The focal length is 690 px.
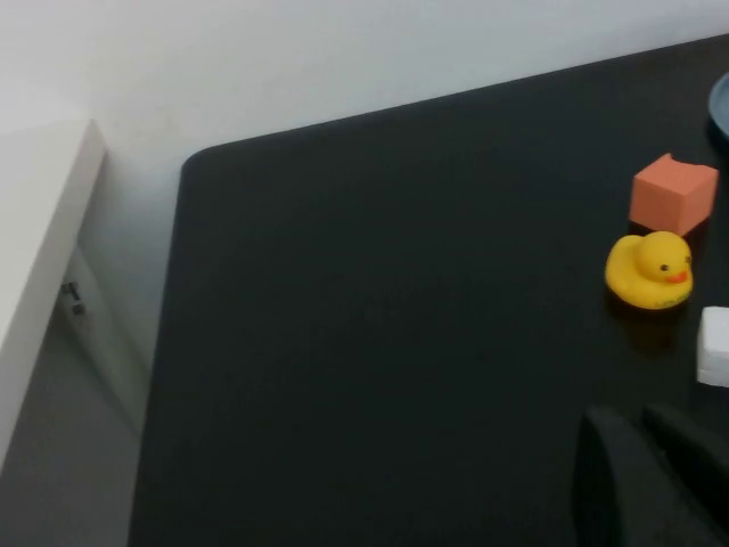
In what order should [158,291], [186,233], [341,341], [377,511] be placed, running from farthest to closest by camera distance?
[158,291], [186,233], [341,341], [377,511]

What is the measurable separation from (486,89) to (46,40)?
0.41 m

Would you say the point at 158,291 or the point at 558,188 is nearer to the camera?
the point at 558,188

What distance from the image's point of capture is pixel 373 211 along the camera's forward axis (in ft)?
1.84

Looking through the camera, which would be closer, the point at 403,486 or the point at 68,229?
the point at 403,486

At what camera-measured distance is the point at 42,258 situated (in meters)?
0.52

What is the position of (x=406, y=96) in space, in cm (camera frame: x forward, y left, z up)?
(70.0, -3.9, 18.5)

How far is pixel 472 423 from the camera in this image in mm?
387

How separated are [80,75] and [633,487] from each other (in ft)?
2.19

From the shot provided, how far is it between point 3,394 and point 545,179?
0.42 meters

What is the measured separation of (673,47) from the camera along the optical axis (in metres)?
0.69

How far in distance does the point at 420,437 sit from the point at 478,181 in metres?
0.26

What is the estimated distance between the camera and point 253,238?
0.56m

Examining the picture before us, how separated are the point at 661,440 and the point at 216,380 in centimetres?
37.2

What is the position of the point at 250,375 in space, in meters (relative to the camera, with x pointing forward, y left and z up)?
(0.443, 0.075, -0.061)

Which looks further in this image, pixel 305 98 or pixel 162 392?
pixel 305 98

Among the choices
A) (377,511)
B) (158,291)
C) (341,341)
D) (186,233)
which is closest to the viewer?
(377,511)

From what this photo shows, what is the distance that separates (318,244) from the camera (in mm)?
540

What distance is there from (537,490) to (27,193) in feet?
1.54

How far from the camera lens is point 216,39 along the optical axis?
64.0 centimetres

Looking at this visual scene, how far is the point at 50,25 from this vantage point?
2.009ft

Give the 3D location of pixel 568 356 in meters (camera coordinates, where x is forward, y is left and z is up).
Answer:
(0.413, -0.120, -0.045)

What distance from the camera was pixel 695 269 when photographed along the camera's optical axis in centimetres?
45.1
